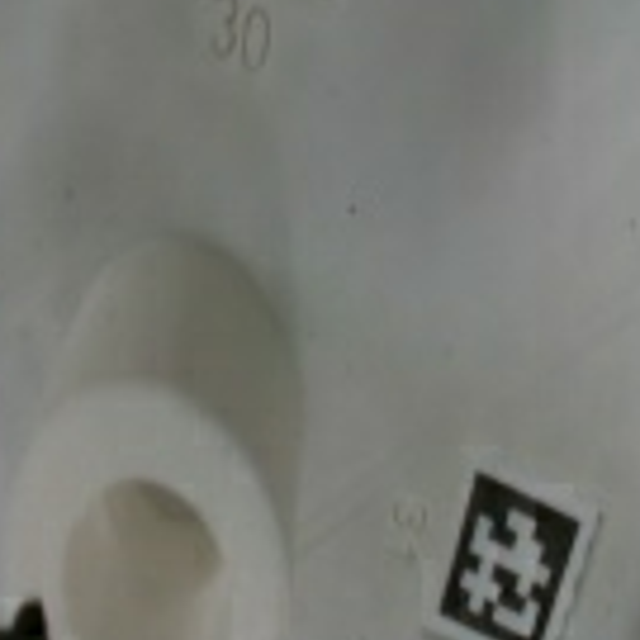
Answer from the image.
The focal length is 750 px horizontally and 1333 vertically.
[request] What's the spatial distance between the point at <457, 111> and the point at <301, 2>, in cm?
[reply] It's about 2.7 cm.
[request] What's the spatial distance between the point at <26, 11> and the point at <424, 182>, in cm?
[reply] It's about 6.5 cm.
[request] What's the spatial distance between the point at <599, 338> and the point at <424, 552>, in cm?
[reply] It's about 3.9 cm.
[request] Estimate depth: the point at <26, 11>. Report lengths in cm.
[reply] Maybe 11.7 cm.
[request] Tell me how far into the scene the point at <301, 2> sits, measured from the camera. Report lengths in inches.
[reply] Depth: 4.5 in.
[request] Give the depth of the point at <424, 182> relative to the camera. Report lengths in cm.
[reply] The point at <424, 182> sits about 12.3 cm away.
